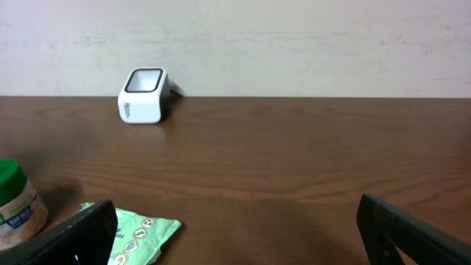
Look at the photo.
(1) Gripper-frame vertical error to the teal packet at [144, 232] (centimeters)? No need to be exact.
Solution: Down: 13 centimeters
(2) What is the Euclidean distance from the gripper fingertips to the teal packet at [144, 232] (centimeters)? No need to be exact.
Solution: Roughly 20 centimeters
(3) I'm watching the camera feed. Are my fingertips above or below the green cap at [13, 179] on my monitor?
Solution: Below
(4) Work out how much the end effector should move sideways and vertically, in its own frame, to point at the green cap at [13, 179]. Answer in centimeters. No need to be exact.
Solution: Left: 23 centimeters, down: 8 centimeters
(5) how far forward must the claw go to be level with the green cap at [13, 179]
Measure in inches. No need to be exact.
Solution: Roughly 5 inches
